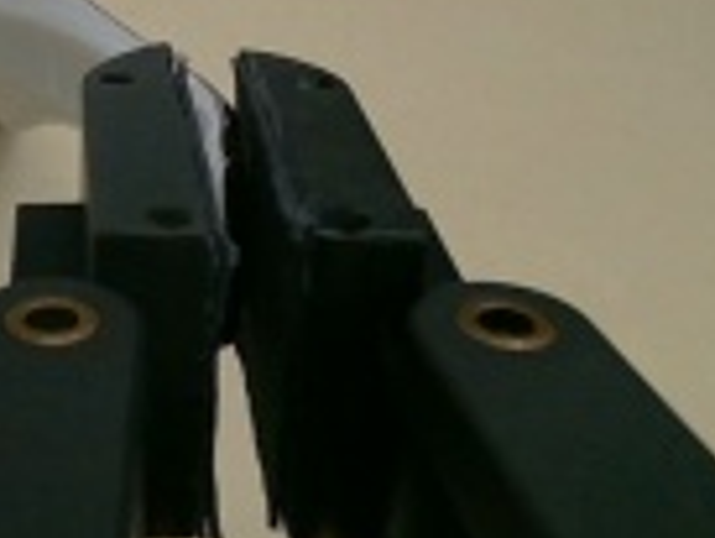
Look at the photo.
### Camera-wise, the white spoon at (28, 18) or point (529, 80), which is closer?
The white spoon at (28, 18).

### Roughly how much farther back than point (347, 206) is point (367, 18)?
~16.7 centimetres.

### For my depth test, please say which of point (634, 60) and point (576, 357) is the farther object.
Point (634, 60).

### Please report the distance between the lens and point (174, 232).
~8.1 centimetres.

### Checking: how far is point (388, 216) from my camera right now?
~8.5 centimetres.

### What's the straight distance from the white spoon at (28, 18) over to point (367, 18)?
~10.7 centimetres.

